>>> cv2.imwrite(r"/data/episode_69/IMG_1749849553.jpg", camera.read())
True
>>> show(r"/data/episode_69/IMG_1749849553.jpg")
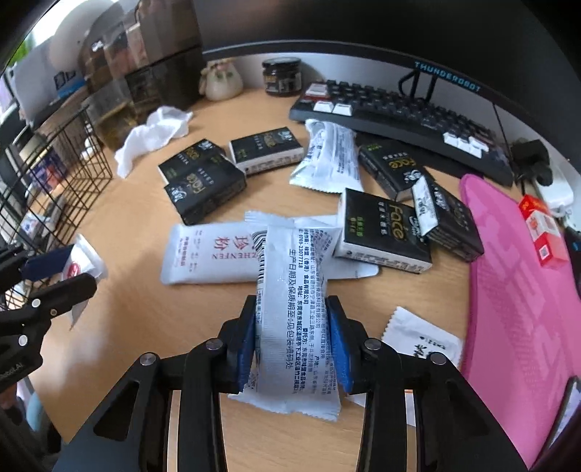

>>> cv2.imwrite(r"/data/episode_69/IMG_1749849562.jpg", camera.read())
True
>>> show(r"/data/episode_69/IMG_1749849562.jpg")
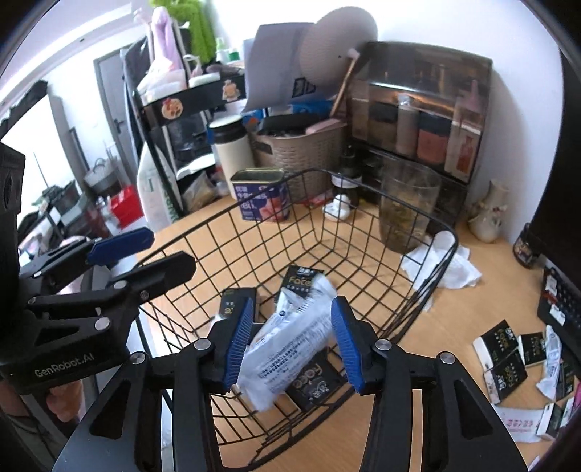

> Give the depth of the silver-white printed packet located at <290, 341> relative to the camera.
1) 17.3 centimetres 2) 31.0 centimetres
1)
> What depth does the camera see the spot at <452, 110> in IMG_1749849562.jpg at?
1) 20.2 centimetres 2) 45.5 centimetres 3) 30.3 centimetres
1)
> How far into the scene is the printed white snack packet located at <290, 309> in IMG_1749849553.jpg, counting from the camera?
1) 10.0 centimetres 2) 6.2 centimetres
1)
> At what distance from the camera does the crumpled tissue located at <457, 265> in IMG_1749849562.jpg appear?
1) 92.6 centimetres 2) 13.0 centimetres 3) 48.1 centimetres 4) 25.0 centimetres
4)
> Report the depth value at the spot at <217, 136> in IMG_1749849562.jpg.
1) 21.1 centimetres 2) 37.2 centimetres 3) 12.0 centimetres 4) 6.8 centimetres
2)
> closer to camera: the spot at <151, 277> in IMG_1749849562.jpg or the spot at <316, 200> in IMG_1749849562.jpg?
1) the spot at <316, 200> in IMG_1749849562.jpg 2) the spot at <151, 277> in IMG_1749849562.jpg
2)
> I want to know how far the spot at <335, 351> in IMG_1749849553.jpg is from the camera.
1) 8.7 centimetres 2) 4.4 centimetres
1)
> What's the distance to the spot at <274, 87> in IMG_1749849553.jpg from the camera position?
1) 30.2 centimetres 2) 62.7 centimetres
1)
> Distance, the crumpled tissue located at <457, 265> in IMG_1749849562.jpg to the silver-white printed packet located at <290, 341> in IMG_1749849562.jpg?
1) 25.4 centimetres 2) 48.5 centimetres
1)
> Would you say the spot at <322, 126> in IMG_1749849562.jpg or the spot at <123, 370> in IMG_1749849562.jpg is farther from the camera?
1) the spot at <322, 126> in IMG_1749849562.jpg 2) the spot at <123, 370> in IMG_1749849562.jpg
1)
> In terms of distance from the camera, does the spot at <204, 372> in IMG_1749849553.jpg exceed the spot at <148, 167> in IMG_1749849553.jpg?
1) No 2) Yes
1)
